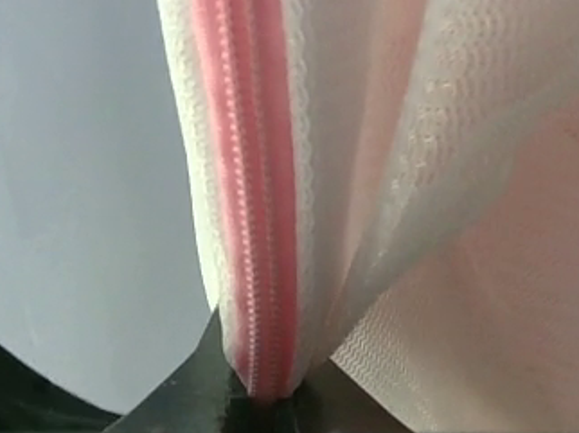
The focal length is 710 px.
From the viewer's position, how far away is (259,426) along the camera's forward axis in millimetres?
94

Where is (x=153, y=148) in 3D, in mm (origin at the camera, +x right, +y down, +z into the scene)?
(-119, -60, 615)

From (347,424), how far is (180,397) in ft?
0.07

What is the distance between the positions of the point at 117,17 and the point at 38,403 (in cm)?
37.6

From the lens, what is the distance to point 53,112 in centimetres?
58.0

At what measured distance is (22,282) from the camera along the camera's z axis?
2.039ft

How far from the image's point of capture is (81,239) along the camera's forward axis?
0.62 meters

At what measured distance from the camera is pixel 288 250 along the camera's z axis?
9.7 cm

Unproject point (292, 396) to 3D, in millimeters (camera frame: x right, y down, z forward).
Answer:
(0, 24, 93)

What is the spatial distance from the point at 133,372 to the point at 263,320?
0.62 meters

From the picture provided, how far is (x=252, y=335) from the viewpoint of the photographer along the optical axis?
100 mm

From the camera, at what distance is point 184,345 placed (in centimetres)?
68.9

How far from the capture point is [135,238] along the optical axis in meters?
0.64

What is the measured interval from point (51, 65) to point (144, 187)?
0.13 metres

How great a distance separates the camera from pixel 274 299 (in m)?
0.10

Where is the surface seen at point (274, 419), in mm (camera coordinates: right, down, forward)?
(-2, 26, 91)

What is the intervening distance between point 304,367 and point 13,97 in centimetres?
53.4
